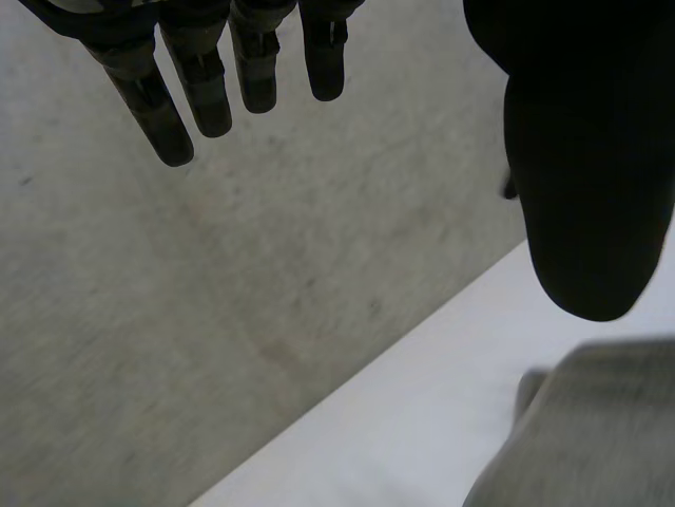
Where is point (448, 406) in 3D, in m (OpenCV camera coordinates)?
(0.115, 0.155, 0.430)

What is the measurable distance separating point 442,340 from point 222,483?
37.1cm

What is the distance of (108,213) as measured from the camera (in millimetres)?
580

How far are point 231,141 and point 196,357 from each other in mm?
339

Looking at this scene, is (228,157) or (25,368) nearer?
(25,368)

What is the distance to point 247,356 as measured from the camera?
0.625 meters

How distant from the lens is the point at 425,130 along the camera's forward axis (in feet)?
2.653

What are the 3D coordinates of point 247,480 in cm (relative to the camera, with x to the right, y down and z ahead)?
(-11.8, 28.9, 53.4)

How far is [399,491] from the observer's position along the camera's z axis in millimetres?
349

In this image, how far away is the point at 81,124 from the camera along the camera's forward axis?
58.3cm

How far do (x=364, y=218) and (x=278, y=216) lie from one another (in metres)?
0.154

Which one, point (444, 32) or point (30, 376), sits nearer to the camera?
point (30, 376)

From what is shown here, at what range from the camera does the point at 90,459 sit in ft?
1.745

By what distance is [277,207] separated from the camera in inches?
26.57

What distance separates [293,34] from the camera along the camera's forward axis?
73.0 cm

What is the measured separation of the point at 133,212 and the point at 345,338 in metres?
0.377

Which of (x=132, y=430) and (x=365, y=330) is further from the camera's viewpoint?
(x=365, y=330)

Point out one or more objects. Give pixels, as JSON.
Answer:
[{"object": "towel", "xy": [592, 433]}]
